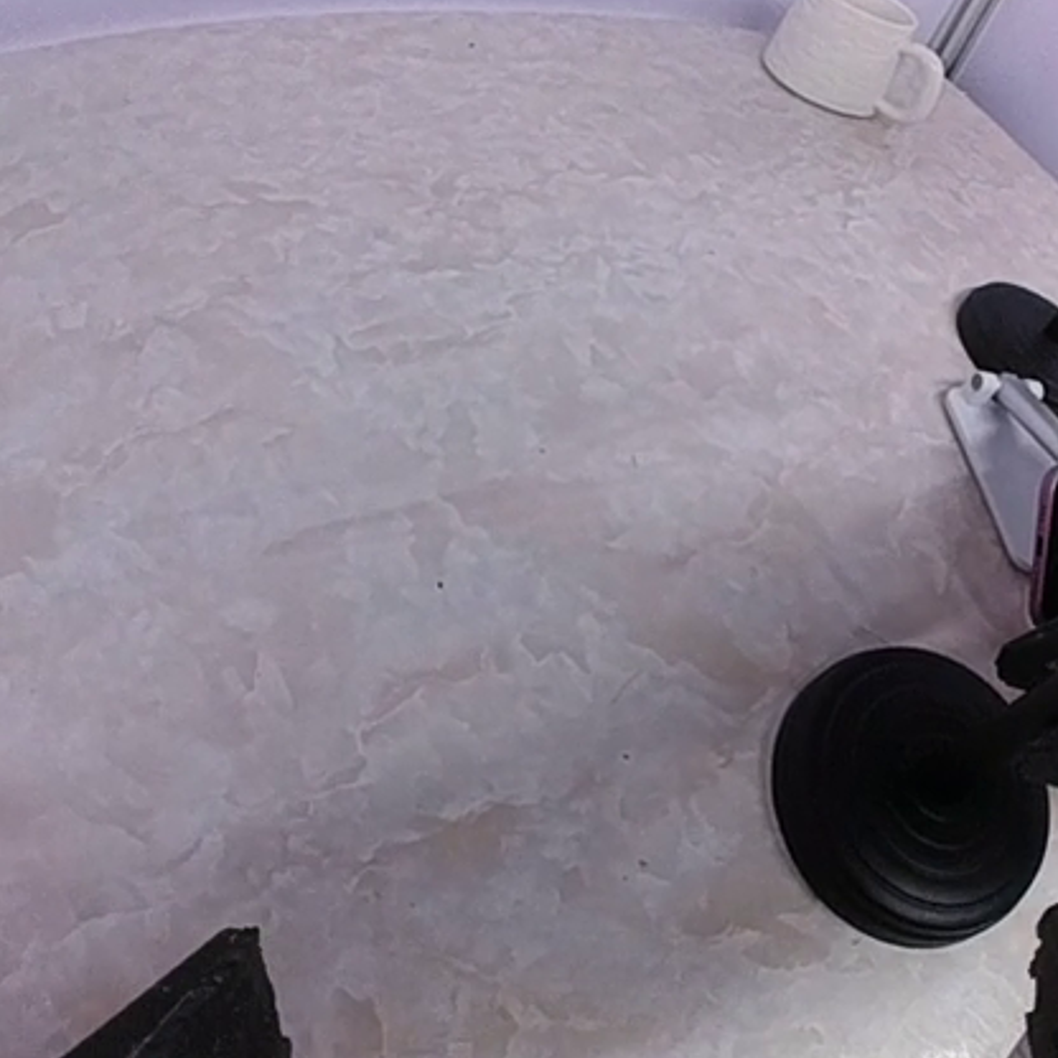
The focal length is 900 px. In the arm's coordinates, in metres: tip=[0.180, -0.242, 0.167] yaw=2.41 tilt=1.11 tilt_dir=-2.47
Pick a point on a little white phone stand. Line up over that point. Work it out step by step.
Little white phone stand: at (1016, 441)
Spot straight below the gripper: (469, 1050)
Error right in the picture: about 0.243 m
Error up in the picture: about 0.274 m
Picture right, in the arm's axes = (cos(yaw), sin(yaw)) = (cos(2.41), sin(2.41)) = (-0.744, 0.668)
Picture up, in the arm's axes = (-sin(yaw), cos(yaw)) = (-0.668, -0.744)
Move = error right * picture right + error up * picture up = 0.243 * (-0.744, 0.668) + 0.274 * (-0.668, -0.744) = (-0.364, -0.042) m
Target = tip + move = (0.180, -0.242) + (-0.364, -0.042) = (-0.184, -0.284) m
Distance to move = sqrt((-0.364)^2 + (-0.042)^2) = 0.366 m
Lined up before moving (within 0.02 m)? 0.366 >= 0.02, so no
